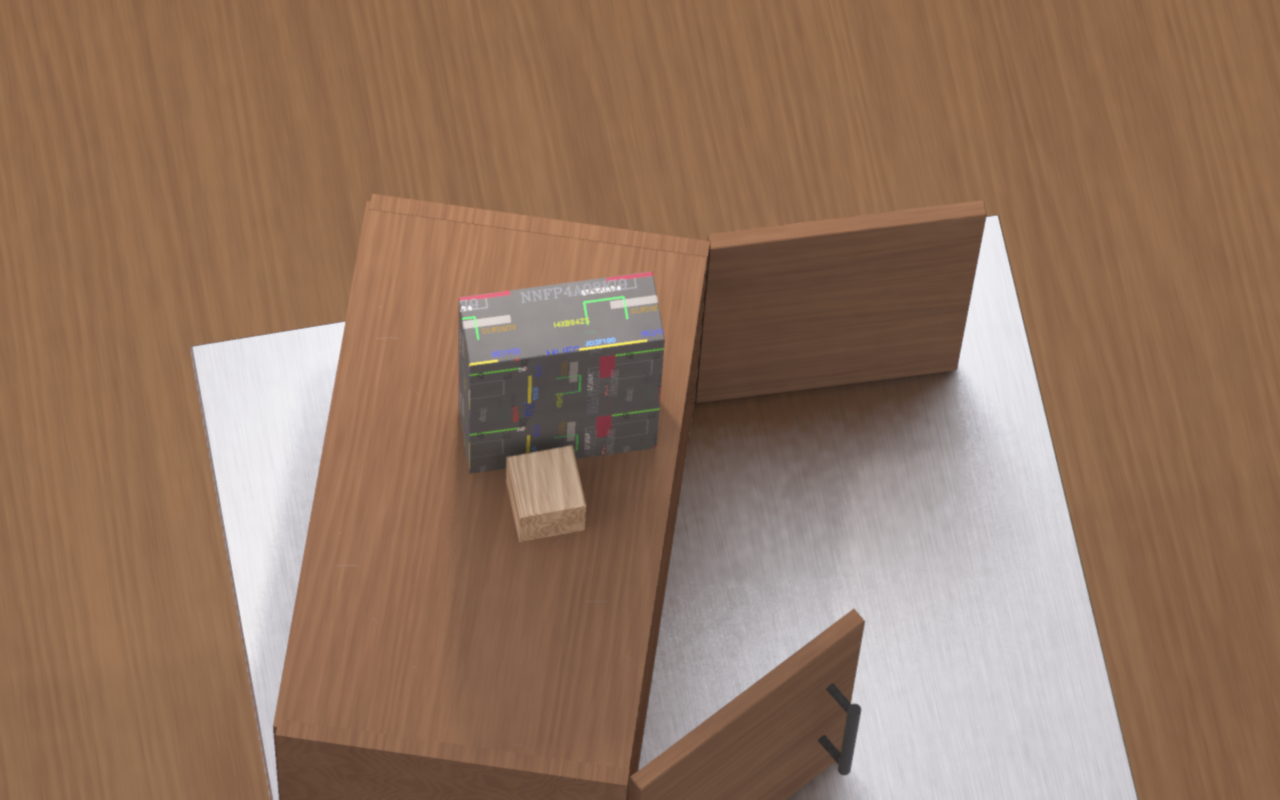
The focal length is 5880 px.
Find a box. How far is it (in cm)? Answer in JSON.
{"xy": [560, 369], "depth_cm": 448.2}
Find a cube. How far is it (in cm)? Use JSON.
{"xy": [545, 493], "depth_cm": 457.9}
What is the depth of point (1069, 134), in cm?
598.8
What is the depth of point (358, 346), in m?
4.682
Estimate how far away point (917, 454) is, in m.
4.997
